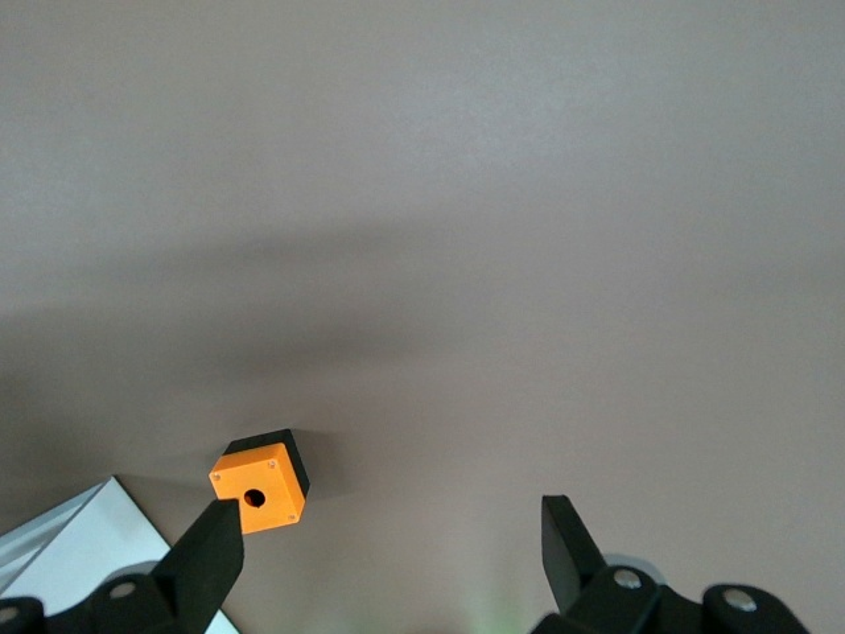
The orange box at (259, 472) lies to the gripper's left.
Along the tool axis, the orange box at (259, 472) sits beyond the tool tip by 13.0 inches.
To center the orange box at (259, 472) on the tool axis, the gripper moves 6.0 inches left and 5.2 inches down.
